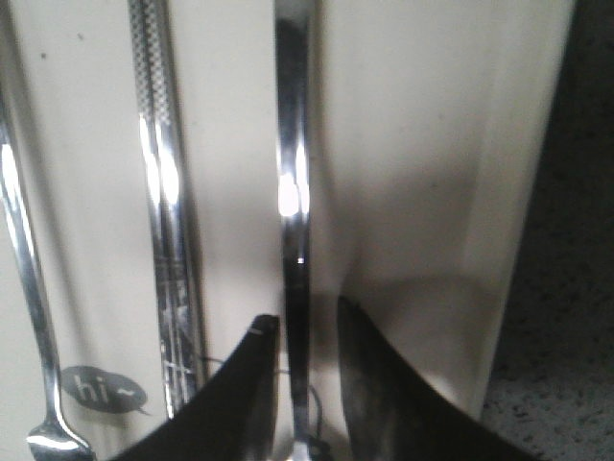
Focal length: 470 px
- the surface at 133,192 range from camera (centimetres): 12.7
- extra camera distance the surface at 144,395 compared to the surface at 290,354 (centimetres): 2.2
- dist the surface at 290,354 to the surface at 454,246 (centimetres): 5.3
